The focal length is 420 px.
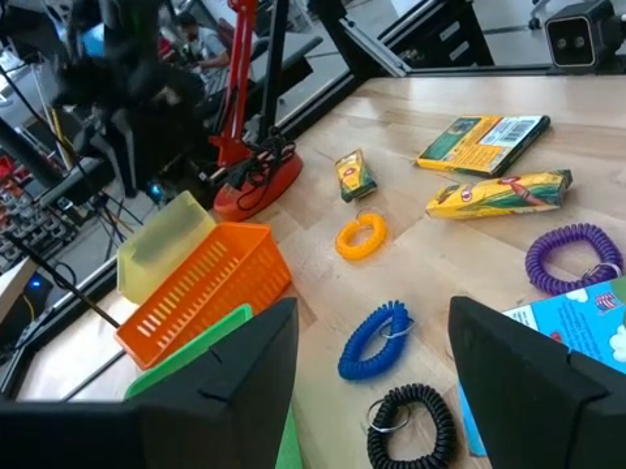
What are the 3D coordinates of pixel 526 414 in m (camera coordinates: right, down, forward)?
(0.037, 0.031, 0.070)

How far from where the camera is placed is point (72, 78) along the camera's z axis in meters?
0.41

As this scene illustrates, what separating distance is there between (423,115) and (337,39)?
29.3 cm

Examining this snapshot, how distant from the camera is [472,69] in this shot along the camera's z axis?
20.10 inches

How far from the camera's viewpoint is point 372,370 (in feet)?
0.84

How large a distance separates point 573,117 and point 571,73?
7.5 cm

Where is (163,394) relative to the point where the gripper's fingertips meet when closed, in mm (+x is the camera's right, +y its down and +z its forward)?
(-37, 2, -49)

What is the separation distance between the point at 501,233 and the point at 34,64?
2.235 ft

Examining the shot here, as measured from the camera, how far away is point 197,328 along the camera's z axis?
347 mm

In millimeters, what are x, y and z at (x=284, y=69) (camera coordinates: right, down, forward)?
(-66, -402, 1038)

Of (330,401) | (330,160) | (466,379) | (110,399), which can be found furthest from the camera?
(330,160)

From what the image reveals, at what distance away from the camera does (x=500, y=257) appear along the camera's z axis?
26.9cm

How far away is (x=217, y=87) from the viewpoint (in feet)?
3.36

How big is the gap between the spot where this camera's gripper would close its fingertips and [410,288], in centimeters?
19.7

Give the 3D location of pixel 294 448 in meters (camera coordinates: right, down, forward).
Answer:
(-0.011, 0.127, 0.248)

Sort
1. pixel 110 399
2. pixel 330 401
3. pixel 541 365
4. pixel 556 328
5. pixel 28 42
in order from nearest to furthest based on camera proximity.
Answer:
pixel 541 365 → pixel 556 328 → pixel 330 401 → pixel 110 399 → pixel 28 42

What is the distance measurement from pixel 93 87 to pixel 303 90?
0.65m

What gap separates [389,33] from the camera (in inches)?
30.41

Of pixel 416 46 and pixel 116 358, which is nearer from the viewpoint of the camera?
pixel 116 358

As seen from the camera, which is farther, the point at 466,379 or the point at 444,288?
the point at 444,288

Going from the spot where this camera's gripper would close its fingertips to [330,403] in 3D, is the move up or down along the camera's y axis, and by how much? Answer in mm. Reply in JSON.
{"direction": "down", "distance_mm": 87}

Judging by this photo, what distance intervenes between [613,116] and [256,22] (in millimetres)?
514

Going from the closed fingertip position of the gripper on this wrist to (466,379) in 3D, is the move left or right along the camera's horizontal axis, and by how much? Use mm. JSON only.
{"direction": "right", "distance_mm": 18}

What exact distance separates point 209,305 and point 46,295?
4785 mm

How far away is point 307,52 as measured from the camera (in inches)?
39.86

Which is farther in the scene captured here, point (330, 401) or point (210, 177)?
point (210, 177)

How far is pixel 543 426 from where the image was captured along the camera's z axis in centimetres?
6.5
